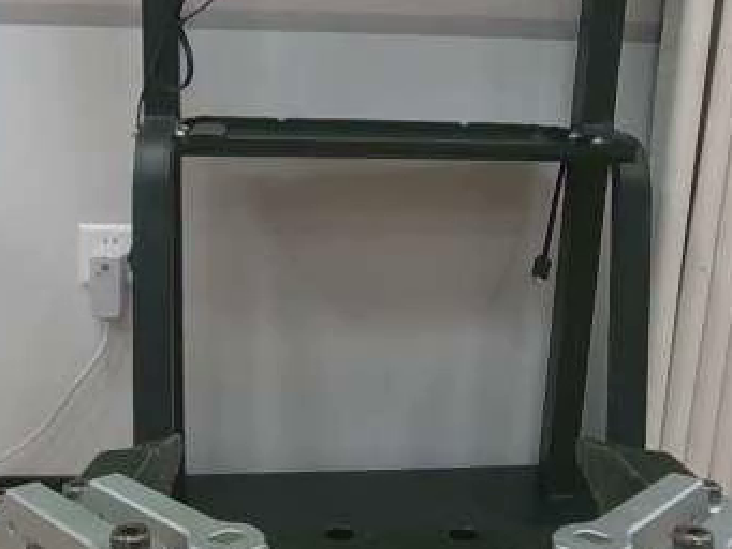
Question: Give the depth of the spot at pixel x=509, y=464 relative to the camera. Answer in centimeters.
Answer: 125.6 centimeters

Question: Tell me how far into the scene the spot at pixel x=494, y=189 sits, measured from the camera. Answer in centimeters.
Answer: 114.5 centimeters

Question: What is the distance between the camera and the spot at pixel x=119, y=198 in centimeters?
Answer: 109.4 centimeters

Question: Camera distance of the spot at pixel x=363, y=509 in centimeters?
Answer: 109.7 centimeters

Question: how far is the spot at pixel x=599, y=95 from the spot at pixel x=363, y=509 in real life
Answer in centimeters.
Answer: 59.9 centimeters

